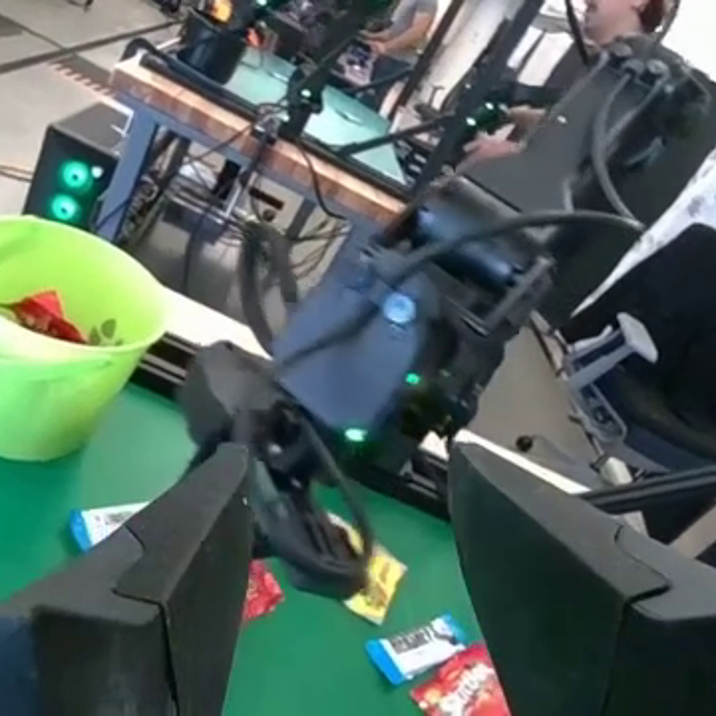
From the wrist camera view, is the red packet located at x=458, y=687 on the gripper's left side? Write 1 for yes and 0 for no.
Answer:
0
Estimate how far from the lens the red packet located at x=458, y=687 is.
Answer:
Roughly 448mm from the viewpoint.
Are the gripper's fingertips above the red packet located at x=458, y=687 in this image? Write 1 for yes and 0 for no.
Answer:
1.
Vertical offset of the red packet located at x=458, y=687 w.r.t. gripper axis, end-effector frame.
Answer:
I'd say 310mm down.
